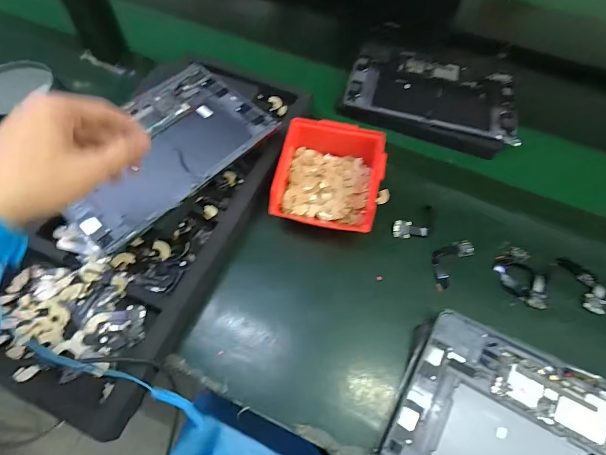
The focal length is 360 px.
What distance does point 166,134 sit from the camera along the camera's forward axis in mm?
451

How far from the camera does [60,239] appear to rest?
413mm

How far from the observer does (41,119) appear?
24.5cm

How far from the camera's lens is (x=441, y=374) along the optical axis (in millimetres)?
358

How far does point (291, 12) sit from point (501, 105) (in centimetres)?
57.5

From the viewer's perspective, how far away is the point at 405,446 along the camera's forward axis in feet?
1.08

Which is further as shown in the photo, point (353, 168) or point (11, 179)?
point (353, 168)

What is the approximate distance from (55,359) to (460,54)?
0.79 metres

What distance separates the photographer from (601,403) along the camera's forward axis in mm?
327

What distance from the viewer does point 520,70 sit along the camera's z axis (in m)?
0.59

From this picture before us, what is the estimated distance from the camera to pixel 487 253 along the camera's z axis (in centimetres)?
44.1

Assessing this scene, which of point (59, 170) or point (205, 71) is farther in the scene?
point (205, 71)

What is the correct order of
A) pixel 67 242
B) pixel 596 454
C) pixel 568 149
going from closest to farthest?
pixel 596 454, pixel 67 242, pixel 568 149

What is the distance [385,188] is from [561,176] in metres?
0.33

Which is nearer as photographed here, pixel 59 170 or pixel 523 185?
pixel 59 170

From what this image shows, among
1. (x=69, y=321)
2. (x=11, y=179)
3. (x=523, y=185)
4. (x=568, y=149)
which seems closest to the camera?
(x=11, y=179)

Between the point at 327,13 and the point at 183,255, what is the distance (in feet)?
2.30

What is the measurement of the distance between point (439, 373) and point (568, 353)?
458mm

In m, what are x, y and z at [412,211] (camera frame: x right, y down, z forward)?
(0.144, -0.021, 0.467)

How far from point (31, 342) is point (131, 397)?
12.9 centimetres

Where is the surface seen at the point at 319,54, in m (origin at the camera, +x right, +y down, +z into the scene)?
(0.041, -0.422, 0.868)

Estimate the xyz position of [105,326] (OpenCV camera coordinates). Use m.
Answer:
(-0.211, 0.106, 0.378)

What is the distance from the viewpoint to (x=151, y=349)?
0.35 m
